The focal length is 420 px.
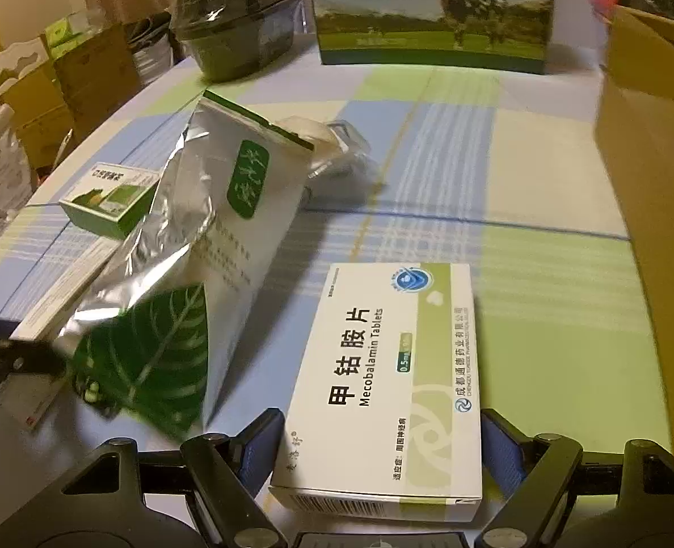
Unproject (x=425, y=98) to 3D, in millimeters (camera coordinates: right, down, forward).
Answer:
(84, -175, 389)

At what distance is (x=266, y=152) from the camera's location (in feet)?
0.775

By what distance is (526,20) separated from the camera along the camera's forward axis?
1.232 ft

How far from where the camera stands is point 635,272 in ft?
0.695

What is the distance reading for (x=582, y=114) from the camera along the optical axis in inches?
13.64

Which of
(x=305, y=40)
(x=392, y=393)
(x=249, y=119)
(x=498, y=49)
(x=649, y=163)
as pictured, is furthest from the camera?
(x=305, y=40)

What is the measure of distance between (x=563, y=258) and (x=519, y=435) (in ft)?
0.532

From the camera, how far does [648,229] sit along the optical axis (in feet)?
0.647

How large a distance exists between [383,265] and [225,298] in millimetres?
73

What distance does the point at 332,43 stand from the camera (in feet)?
1.532

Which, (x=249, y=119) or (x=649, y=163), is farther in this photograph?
(x=249, y=119)

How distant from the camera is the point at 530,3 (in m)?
0.358

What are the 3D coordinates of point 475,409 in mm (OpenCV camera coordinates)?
(43, 42, 122)

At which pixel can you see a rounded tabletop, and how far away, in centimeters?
(523,161), 29.9 centimeters

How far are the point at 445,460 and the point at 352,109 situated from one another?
1.154 ft

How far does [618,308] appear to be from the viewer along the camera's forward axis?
0.196m

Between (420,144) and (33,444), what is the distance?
13.71 inches

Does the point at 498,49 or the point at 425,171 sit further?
the point at 498,49
